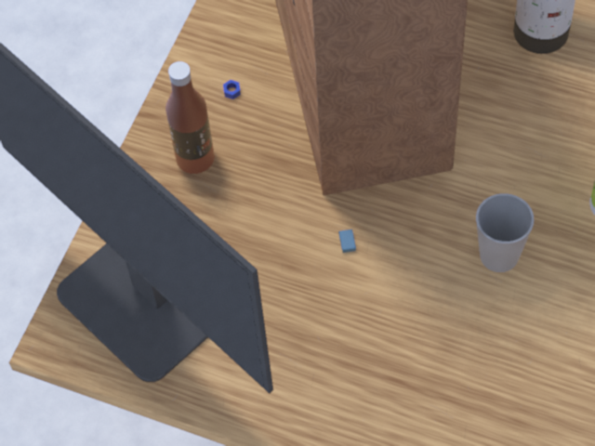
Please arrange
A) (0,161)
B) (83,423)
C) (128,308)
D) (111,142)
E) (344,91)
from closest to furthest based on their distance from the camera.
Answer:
(111,142), (344,91), (128,308), (83,423), (0,161)

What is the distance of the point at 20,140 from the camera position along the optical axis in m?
2.178

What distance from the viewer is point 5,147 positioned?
227.4 cm

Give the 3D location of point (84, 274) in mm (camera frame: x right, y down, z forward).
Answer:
(-313, 76, 2309)

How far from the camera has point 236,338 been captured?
201.7 centimetres

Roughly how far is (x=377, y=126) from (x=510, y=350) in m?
0.370

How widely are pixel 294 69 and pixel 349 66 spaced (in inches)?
15.60

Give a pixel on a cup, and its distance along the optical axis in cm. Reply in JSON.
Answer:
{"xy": [503, 226], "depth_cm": 229.1}

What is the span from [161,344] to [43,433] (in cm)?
101.1

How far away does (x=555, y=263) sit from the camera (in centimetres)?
229.8

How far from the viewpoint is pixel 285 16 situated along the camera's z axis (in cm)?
253.3

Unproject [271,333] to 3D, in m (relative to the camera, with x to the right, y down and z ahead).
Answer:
(-0.038, 0.158, 2.261)

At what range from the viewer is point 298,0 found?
2.212 m

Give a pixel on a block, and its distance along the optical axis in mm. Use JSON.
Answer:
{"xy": [347, 241], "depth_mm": 2318}

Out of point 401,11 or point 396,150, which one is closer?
point 401,11

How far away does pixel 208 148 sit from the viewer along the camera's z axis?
2362 millimetres

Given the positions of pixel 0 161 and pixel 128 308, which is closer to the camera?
pixel 128 308

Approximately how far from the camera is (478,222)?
87.06 inches

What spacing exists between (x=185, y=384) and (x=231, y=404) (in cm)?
7.3
